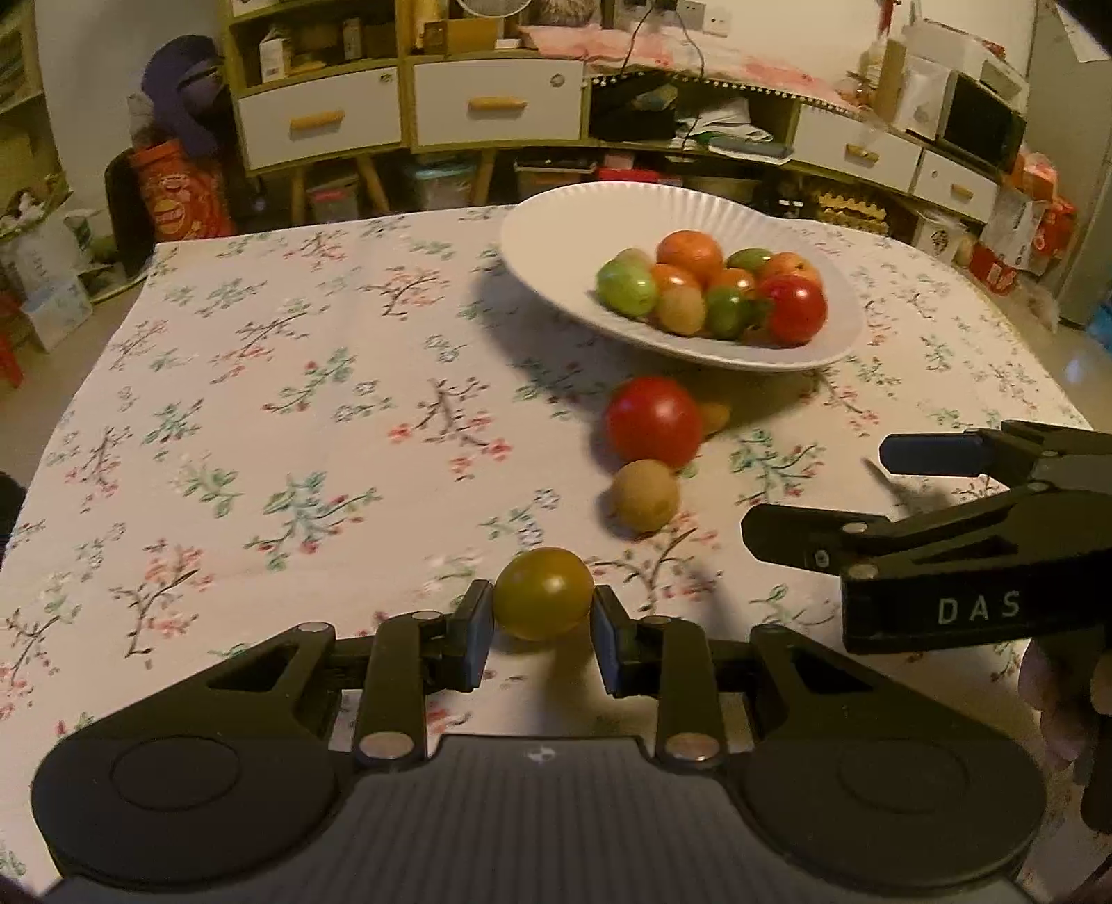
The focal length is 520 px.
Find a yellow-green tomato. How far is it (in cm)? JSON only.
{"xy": [542, 594], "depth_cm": 14.1}
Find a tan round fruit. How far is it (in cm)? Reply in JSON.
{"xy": [646, 487], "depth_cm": 18.1}
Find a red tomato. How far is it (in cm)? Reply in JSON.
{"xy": [654, 418], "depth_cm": 19.2}
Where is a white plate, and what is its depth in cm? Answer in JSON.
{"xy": [557, 236], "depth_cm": 28.3}
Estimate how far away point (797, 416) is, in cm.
23.0
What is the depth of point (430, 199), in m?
1.063
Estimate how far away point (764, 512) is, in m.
0.151
